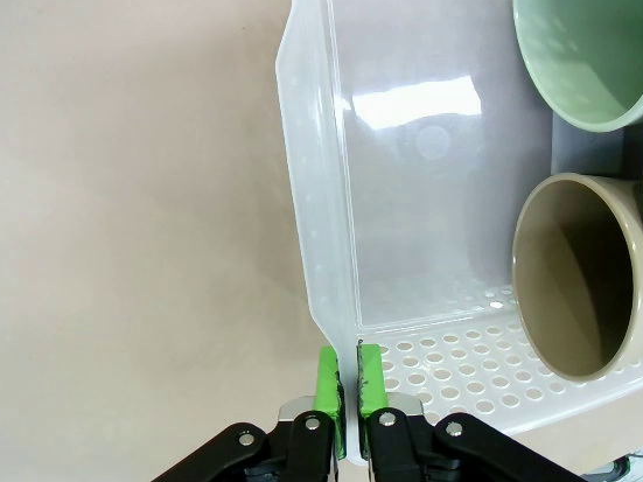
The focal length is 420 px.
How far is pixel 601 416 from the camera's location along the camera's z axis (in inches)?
10.10

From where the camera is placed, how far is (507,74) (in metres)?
0.166

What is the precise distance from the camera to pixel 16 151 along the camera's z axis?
16.4 centimetres

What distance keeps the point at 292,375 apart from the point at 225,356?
3.6 cm

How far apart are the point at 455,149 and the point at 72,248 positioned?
186 millimetres

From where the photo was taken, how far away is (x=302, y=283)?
0.197 m

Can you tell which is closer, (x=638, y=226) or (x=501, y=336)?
(x=638, y=226)

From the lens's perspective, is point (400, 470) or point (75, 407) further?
point (75, 407)

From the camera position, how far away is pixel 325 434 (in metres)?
0.095

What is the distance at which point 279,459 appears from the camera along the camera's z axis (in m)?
0.092

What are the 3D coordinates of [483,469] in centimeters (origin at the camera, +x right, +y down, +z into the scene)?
(3.7, 5.3, 8.3)

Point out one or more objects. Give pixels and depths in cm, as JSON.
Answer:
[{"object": "basket", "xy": [313, 194], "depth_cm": 10.3}]

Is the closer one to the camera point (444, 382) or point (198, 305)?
point (444, 382)

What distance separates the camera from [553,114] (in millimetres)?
174

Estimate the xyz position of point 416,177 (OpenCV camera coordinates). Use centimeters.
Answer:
(4.1, -2.8, 18.2)

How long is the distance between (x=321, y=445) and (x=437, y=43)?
15.6cm

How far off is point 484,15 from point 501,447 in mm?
166

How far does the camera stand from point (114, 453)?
0.765 feet
